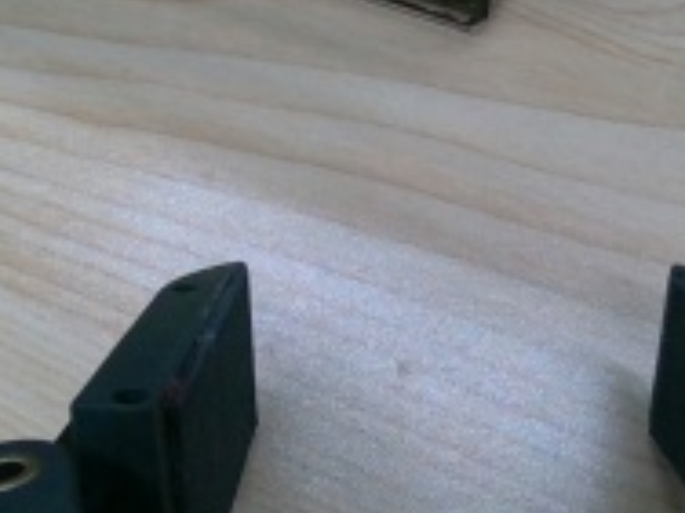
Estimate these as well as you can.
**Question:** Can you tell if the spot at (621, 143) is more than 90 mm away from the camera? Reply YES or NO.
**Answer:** YES.

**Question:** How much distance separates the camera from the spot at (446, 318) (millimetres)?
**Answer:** 114 mm.

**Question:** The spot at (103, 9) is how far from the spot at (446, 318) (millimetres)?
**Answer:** 90 mm.

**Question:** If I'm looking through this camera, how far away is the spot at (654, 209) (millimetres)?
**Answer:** 122 mm.

